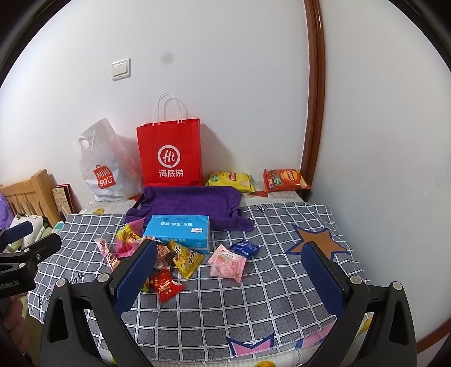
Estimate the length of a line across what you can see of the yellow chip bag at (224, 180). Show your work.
Real size ≈ 16.8 cm
Endpoints: (208, 179), (251, 183)
Apparent size = √((251 - 208)² + (183 - 179)²) = 43 px
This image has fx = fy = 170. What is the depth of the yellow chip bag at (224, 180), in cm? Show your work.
Depth = focal length · real size / apparent size = 170 · 16.8 / 43 = 66.4 cm
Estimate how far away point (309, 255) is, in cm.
9.4
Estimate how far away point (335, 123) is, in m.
0.524
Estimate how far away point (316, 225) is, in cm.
48.9
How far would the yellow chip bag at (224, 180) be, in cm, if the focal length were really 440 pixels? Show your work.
Depth = focal length · real size / apparent size = 440 · 16.8 / 43 = 171.9 cm
